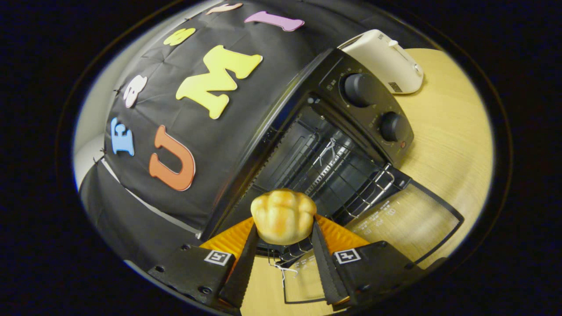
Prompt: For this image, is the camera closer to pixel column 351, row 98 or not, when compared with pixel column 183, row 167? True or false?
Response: true

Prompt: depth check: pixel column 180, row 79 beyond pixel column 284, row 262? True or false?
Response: true

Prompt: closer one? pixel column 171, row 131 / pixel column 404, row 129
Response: pixel column 404, row 129

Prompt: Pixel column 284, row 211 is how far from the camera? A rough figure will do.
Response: ~12 cm

